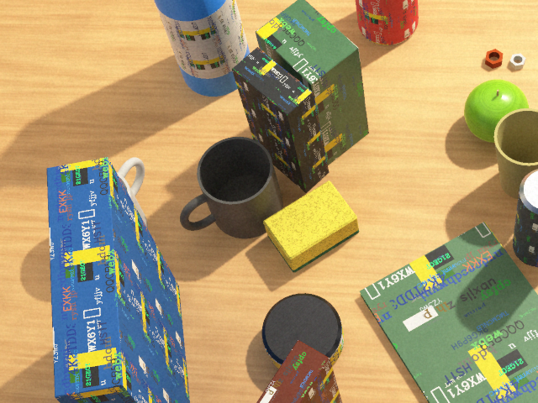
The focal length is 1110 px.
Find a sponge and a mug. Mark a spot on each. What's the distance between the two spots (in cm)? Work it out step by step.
Sponge: pixel (311, 226), depth ~ 121.6 cm
Mug: pixel (235, 181), depth ~ 129.5 cm
Difference in the image plane ~ 9.9 cm
Depth difference = 129.5 - 121.6 = 7.9 cm
Straight-line distance = sqrt(difference in the image plane**2 + depth difference**2) = sqrt(9.9**2 + 7.9**2) = 12.7 cm
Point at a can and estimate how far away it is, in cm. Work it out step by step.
Pixel: (303, 326)
Edges: (263, 332), (341, 327)
Apparent size = sqrt((341 - 263)**2 + (332 - 327)**2) = 78 px
Actual size ~ 8.3 cm
Depth = focal length * actual size / apparent size = 1110 * 8.3 / 78 = 118.1 cm
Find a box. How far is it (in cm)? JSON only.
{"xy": [282, 118], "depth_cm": 114.6}
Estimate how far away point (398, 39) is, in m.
1.345
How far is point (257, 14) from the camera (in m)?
1.405
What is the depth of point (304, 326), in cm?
116.9
